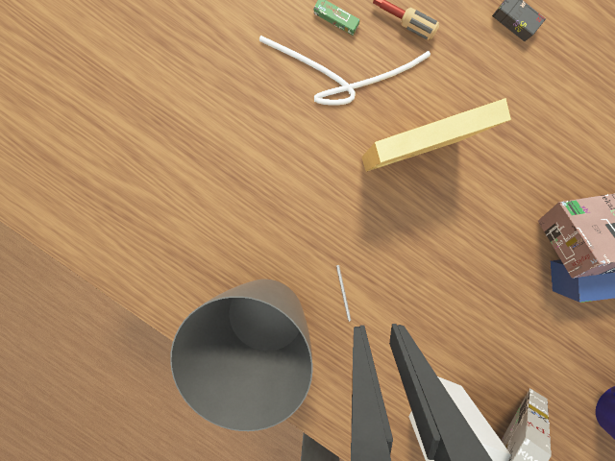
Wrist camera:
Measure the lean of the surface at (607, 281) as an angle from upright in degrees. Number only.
90
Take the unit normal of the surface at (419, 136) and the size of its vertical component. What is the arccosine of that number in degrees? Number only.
0
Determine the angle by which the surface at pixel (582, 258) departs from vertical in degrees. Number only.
0
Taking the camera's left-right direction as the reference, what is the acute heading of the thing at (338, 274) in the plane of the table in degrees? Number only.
77
